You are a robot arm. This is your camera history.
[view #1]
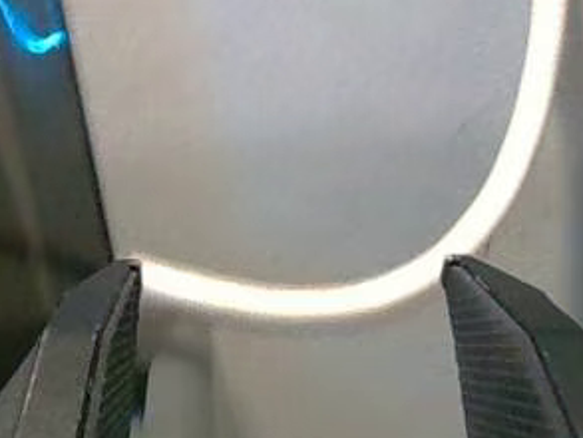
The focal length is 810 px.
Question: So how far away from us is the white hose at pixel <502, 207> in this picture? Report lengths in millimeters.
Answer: 463 mm

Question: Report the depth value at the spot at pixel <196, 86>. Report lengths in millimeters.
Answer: 483 mm

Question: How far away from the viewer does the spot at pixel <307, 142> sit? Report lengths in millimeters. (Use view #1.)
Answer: 511 mm

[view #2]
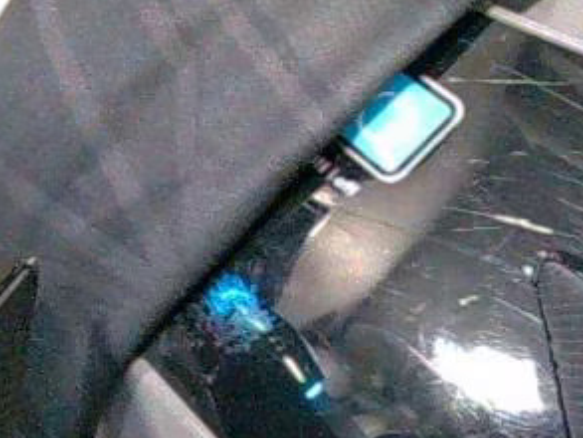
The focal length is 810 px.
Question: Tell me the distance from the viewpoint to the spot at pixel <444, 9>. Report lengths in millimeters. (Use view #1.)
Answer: 497 mm

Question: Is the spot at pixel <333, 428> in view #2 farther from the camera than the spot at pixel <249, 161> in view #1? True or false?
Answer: False

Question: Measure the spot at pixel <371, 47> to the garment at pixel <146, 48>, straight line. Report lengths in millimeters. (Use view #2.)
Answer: 44 mm

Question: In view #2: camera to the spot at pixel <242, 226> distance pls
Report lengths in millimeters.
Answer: 137 mm

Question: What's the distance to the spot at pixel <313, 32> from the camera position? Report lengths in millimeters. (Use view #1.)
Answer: 494 mm

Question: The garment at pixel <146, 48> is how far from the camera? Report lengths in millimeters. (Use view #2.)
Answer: 154 mm

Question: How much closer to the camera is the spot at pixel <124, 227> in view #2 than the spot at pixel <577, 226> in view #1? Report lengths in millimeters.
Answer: 405 mm

